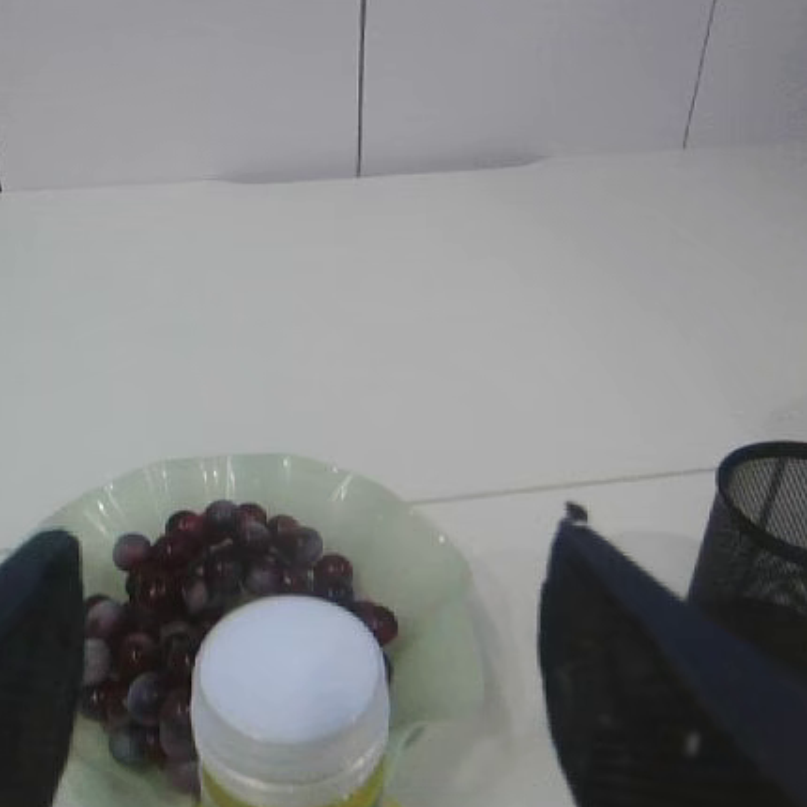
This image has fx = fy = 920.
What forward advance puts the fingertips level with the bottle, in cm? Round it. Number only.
5
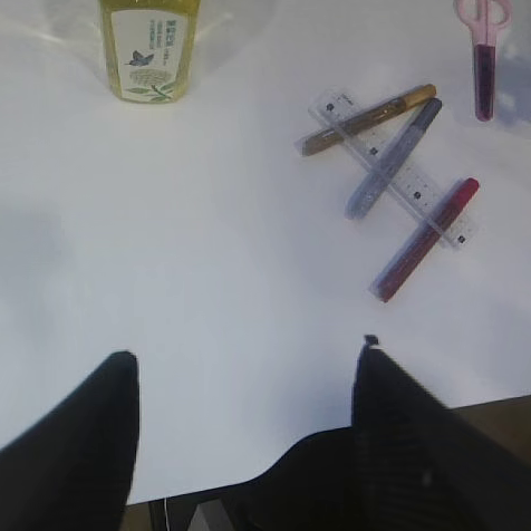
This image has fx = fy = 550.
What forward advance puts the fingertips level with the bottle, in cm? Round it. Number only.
24
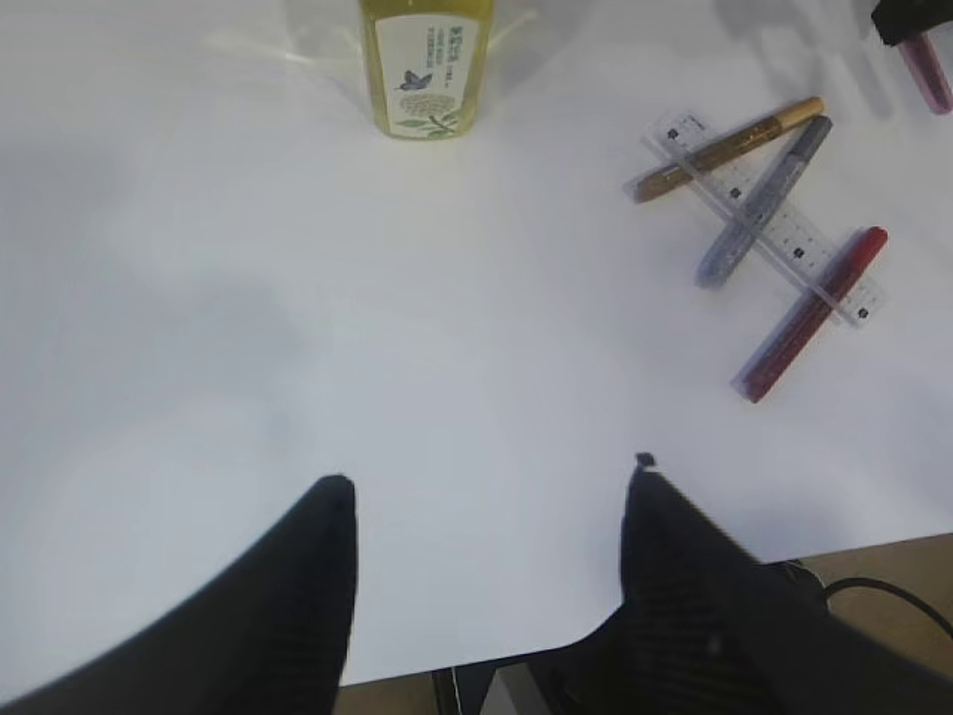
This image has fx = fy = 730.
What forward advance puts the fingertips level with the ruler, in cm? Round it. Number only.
33
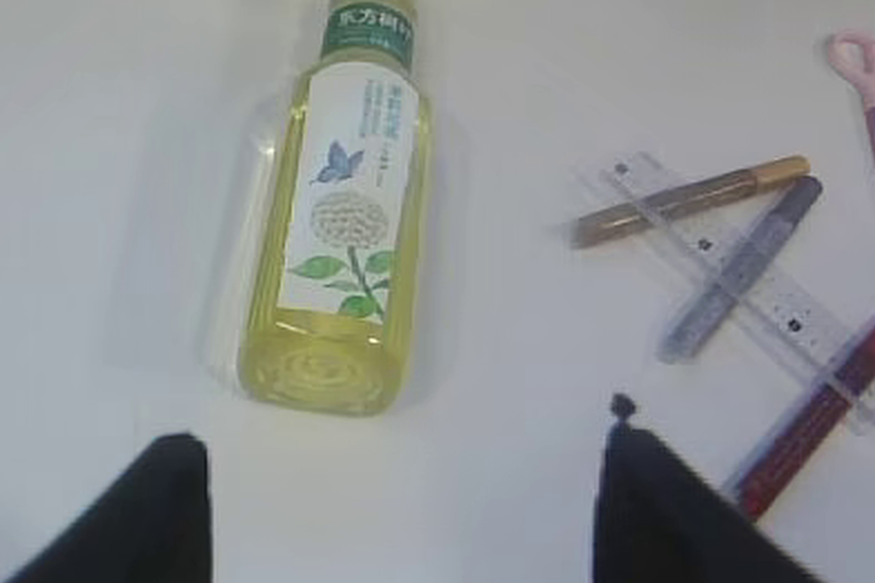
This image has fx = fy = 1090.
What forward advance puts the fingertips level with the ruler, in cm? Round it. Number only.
32
